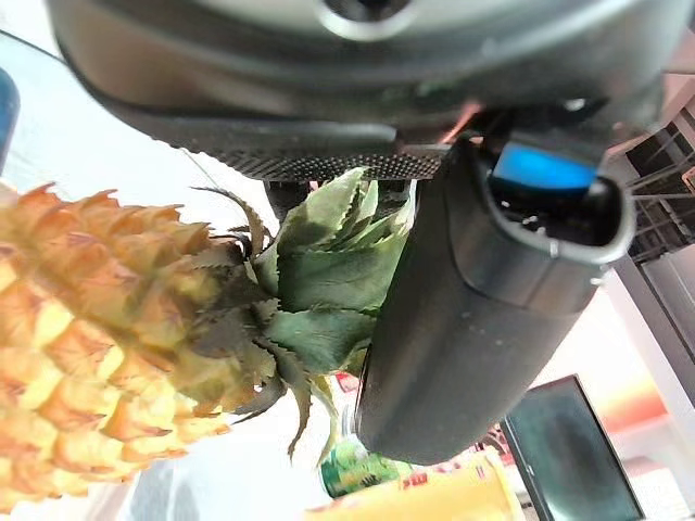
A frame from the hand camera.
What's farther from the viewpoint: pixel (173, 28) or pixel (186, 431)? pixel (186, 431)
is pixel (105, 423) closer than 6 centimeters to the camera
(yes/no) no
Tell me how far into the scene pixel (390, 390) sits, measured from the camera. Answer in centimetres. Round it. 7 centimeters
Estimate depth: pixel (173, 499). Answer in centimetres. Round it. 20 centimeters
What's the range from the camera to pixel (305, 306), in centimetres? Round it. 9 centimeters
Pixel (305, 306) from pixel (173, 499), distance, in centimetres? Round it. 20 centimeters
